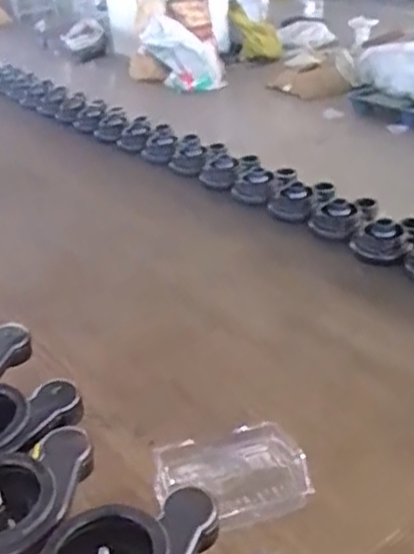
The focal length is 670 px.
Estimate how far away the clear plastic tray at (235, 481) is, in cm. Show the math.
Opposite edges: (155, 496), (307, 458)
Physical size ≈ 20.1 cm
Size in the image = √((307 - 155)² + (496 - 458)²) = 157 px
Distance from the camera = focal length × physical size / size in the image = 670 × 20.1 / 157 = 85.8 cm
